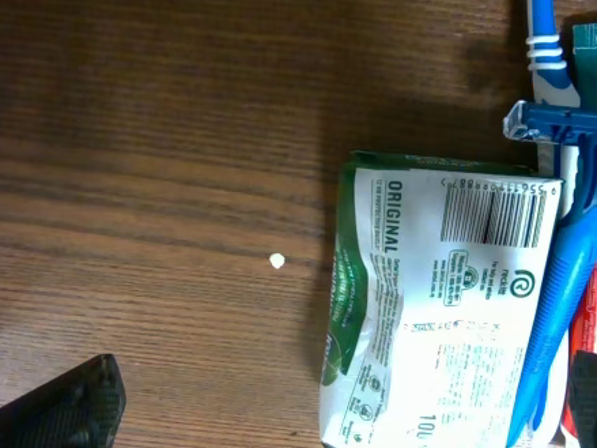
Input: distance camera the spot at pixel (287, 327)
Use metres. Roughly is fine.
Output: 0.15 m
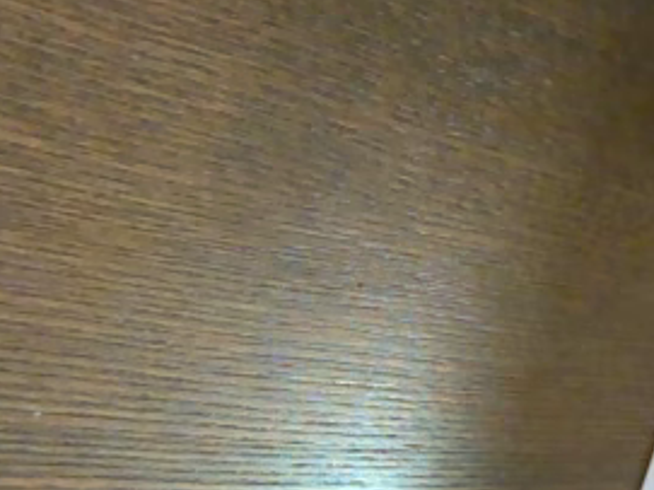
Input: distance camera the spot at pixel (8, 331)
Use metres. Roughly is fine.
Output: 0.14 m
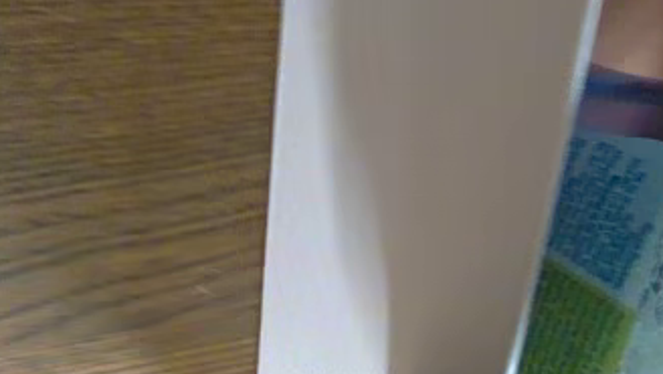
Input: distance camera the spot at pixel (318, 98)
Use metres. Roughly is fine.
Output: 0.13 m
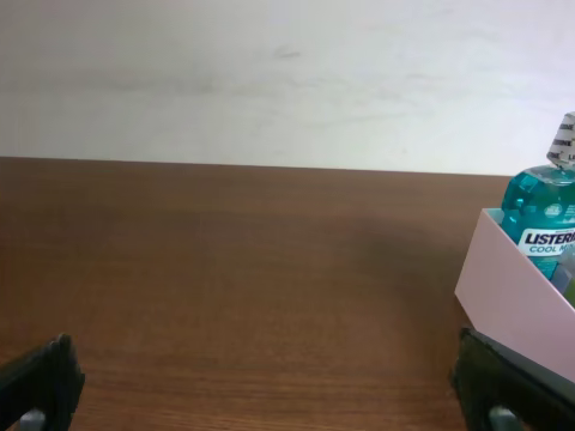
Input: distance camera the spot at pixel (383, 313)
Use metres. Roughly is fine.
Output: 0.35 m
